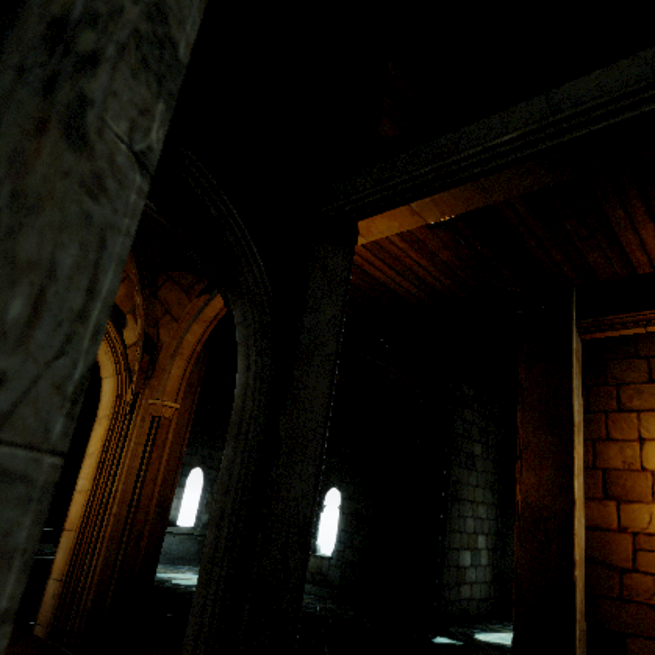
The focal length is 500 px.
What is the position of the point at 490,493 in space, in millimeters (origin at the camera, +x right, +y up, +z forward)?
(4079, -4163, 12033)

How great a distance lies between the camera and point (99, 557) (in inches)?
242

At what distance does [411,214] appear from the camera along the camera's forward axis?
491 centimetres

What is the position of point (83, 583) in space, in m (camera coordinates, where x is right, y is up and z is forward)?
(-2.89, -3.09, 6.05)

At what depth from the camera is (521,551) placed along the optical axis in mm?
5851

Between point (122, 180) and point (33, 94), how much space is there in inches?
3.0

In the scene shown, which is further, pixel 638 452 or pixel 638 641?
pixel 638 452

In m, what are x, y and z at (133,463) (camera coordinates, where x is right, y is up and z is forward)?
(-2.47, -1.78, 6.55)

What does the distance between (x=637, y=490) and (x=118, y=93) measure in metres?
6.74

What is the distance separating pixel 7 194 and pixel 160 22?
0.21 meters

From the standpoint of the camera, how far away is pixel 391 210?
193 inches

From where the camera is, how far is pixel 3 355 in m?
0.32

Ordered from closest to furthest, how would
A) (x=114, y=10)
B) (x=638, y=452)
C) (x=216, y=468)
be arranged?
1. (x=114, y=10)
2. (x=638, y=452)
3. (x=216, y=468)

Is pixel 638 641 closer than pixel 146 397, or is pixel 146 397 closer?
pixel 638 641

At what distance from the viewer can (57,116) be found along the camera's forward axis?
0.38 meters

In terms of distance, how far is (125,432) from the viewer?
669 cm

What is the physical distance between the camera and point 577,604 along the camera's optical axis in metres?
5.26

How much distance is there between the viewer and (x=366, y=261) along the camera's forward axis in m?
7.02

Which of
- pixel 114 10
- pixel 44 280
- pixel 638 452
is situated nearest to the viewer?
pixel 44 280

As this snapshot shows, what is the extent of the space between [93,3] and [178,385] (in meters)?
7.09

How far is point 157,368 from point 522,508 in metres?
5.13

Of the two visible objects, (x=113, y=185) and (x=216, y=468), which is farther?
(x=216, y=468)

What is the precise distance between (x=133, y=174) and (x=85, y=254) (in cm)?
9
